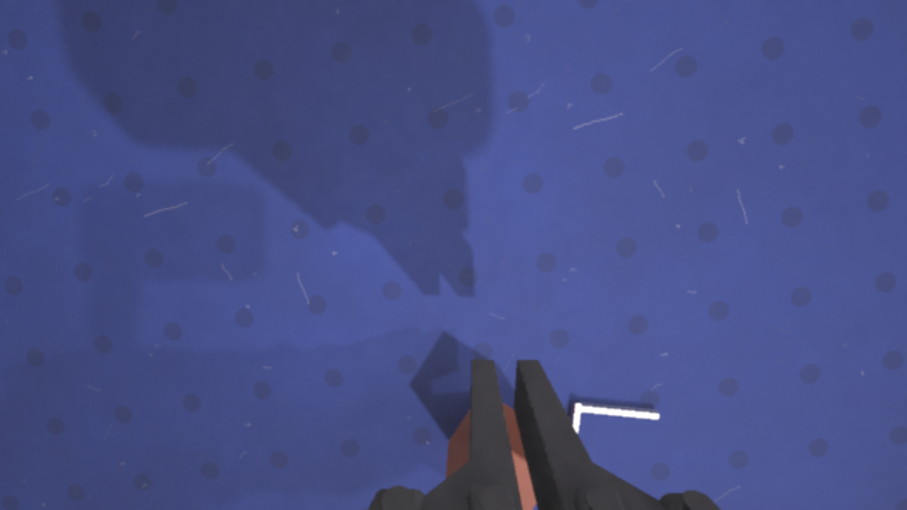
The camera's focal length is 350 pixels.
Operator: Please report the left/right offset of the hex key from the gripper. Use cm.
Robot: right: 4.4
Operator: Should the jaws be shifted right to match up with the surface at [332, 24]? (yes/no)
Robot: no
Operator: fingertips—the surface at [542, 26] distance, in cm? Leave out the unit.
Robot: 12.3
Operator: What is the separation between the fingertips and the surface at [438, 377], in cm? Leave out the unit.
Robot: 4.3
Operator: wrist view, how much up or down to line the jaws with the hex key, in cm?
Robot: down: 2.9
